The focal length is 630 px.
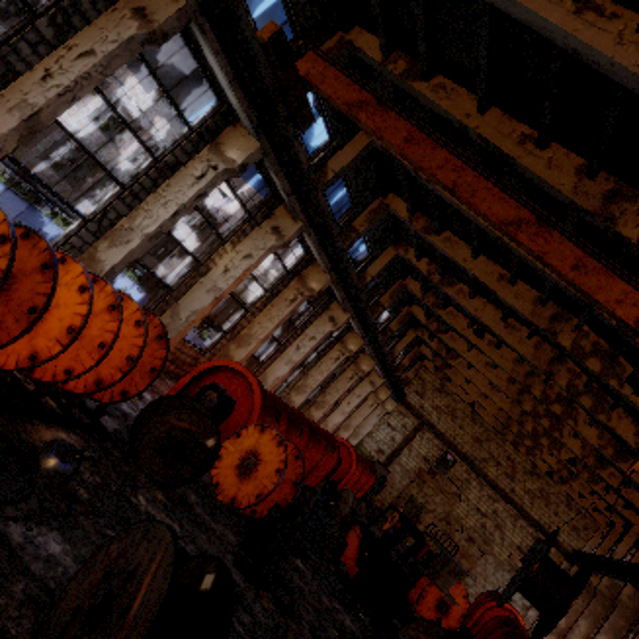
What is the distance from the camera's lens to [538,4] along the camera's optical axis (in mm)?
9621

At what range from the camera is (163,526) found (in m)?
6.03

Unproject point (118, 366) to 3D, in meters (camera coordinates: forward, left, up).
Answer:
(11.65, 3.42, -0.76)

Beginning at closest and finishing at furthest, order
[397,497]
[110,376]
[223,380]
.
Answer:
[110,376] < [223,380] < [397,497]

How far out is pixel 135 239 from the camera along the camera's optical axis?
49.8ft

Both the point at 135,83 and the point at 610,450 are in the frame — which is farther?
the point at 135,83

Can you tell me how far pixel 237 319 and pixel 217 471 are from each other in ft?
28.4

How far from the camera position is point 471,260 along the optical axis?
2268 centimetres

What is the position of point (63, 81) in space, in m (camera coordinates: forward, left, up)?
(11.06, 4.28, 4.10)

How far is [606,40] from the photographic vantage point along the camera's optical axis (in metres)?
9.16

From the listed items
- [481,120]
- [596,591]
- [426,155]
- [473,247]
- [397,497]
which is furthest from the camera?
[397,497]

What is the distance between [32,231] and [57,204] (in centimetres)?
3013

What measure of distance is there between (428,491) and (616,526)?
43.5 feet

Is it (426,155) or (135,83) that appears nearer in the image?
(426,155)

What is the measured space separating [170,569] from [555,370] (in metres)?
22.5

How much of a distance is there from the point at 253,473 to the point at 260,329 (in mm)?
9313

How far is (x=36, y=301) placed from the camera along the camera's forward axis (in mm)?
9165

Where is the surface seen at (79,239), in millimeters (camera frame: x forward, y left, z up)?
(14937, 5311, 1883)

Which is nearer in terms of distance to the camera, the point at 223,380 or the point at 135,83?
the point at 223,380

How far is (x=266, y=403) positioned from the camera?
18.4 meters

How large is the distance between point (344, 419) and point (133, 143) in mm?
21882

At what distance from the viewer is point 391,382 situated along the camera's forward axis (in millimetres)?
42461

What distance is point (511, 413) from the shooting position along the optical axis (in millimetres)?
38055
